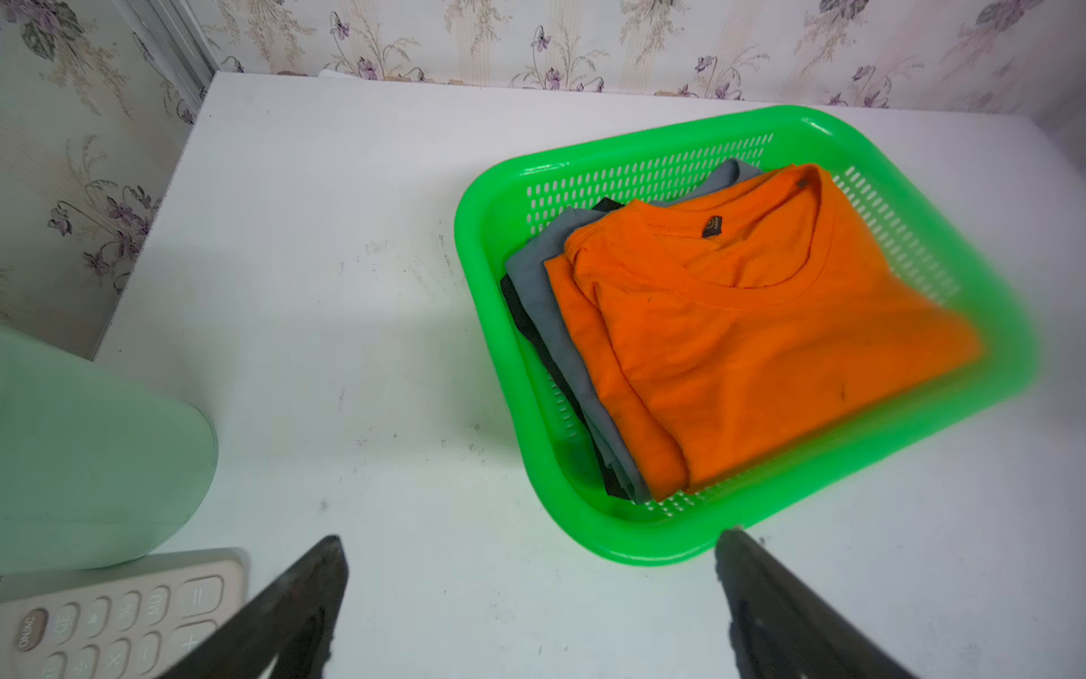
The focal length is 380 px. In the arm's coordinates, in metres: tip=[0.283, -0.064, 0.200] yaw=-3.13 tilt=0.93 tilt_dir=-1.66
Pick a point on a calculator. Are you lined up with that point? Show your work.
Calculator: pixel (117, 610)
Going straight down, the gripper lands at: (501, 541)
Offset right in the image ≈ -0.221 m
Offset up in the image ≈ -0.032 m
Image right, in the arm's axes = (cos(yaw), sin(yaw)) = (cos(-3.13), sin(-3.13)) = (-1.000, -0.012)
Image up, in the arm's axes = (-sin(yaw), cos(yaw)) = (0.012, -1.000)
Move = offset right × image right + offset up × image up = -0.221 × (-1.000, -0.012) + (-0.032) × (0.012, -1.000) = (0.221, 0.035) m
New position = tip + move = (0.283, -0.064) + (0.221, 0.035) = (0.504, -0.029) m
Distance to move = √(0.221² + 0.035²) = 0.224 m
Lined up (within 0.02 m)? 0.224 ≥ 0.02, so no
